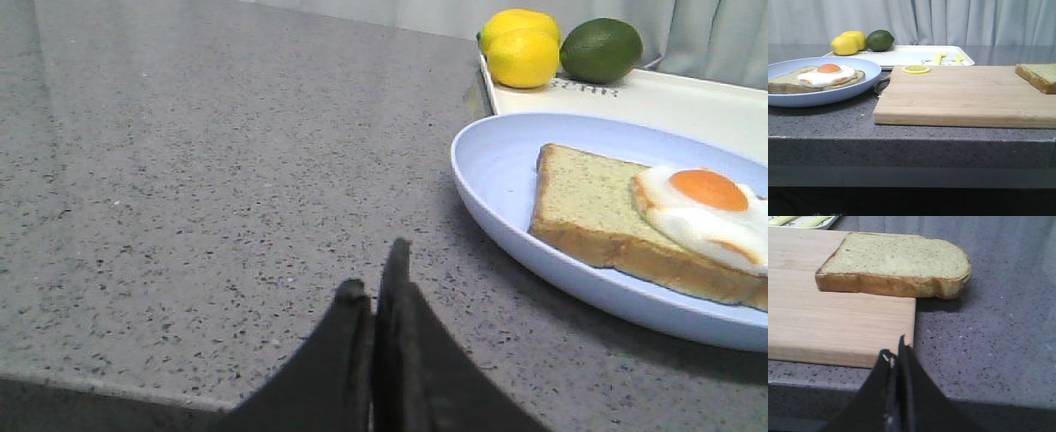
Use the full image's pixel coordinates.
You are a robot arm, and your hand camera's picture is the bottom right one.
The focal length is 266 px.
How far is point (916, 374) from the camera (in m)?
0.09
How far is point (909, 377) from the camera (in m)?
0.09
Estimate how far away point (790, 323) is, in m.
0.21
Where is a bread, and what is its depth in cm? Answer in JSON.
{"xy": [893, 264], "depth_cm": 26.4}
